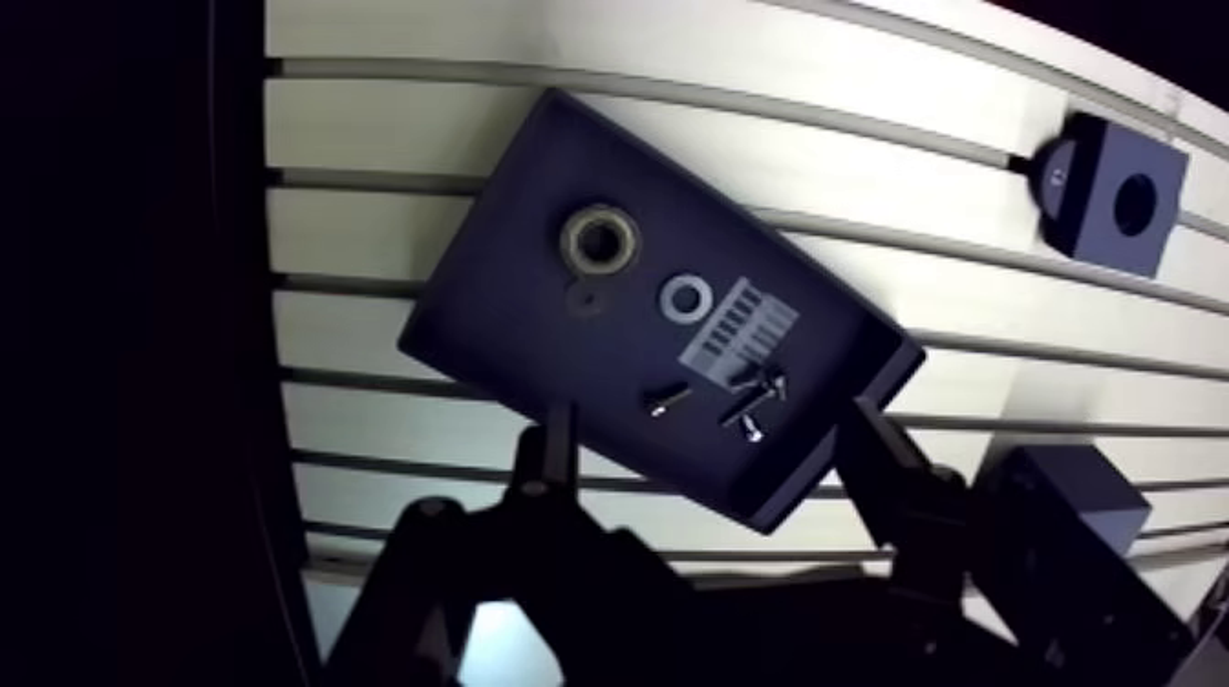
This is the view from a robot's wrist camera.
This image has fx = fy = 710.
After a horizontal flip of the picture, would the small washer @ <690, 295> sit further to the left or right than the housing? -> right
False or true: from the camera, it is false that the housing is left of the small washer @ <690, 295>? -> true
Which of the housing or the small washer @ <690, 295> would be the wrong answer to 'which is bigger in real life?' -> the small washer
